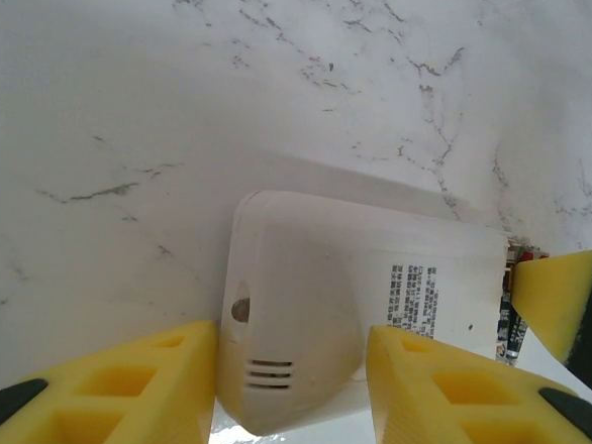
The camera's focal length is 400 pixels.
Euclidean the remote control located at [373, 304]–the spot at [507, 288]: 7.6 centimetres
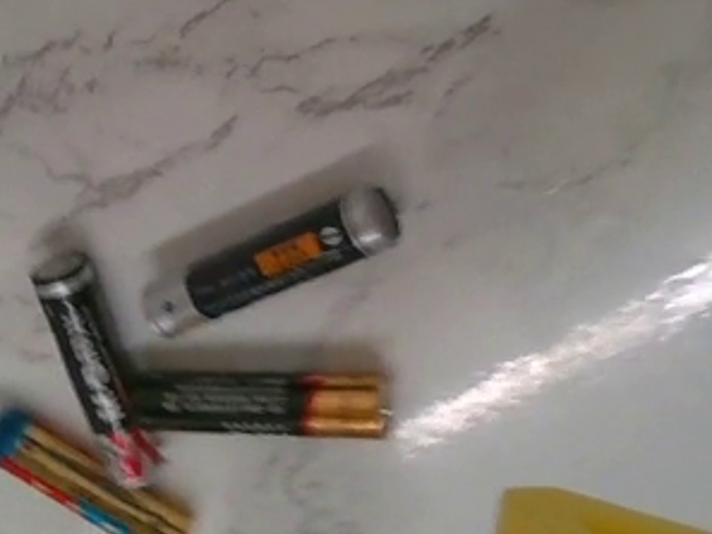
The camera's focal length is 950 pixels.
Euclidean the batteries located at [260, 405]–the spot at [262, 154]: 4.1 centimetres
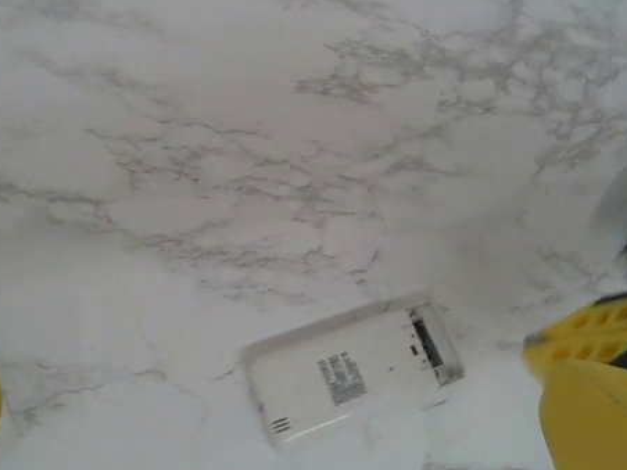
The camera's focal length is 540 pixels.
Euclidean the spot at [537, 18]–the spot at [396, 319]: 35.1 centimetres
